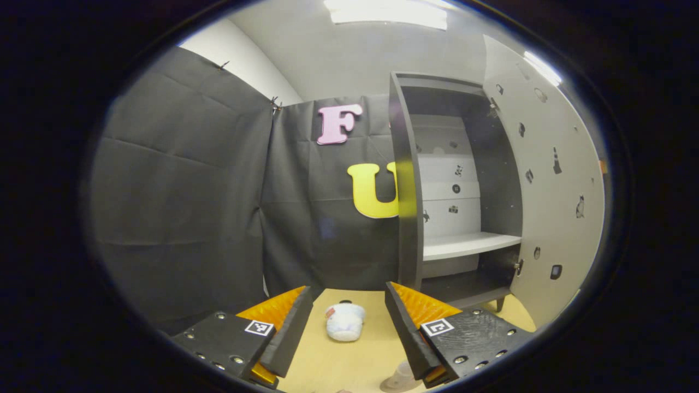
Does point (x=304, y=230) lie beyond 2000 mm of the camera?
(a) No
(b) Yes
(a) No
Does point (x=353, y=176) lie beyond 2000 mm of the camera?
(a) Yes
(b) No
(b) No
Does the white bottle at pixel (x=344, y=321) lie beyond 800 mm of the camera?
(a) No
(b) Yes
(a) No
